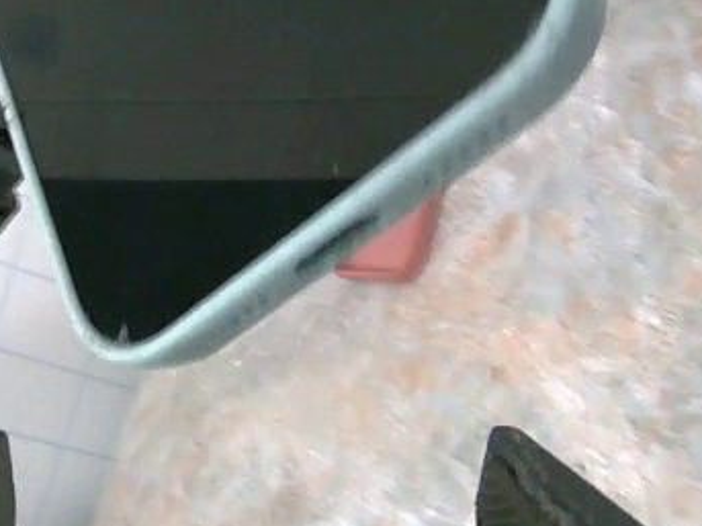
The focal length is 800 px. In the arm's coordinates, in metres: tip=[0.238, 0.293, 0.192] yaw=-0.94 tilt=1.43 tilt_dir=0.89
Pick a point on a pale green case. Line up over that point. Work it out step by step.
Pale green case: pixel (471, 129)
Going straight down, the gripper lands: right of the image
Error right in the image ≈ 0.047 m (measured in the arm's xy plane; from this camera angle, the point appears left of the landing spot)
Error up in the image ≈ 0.012 m
Image right, in the arm's axes = (cos(yaw), sin(yaw)) = (cos(-0.94), sin(-0.94)) = (0.590, -0.808)
Image up, in the arm's axes = (-sin(yaw), cos(yaw)) = (0.808, 0.590)
Move = error right × image right + error up × image up = 0.047 × (0.590, -0.808) + 0.012 × (0.808, 0.590) = (0.037, -0.031) m
Target = tip + move = (0.238, 0.293) + (0.037, -0.031) = (0.275, 0.262) m
Length of the move = √(0.037² + (-0.031)²) = 0.048 m
Lined up before moving (within 0.02 m)? 0.048 ≥ 0.02, so no
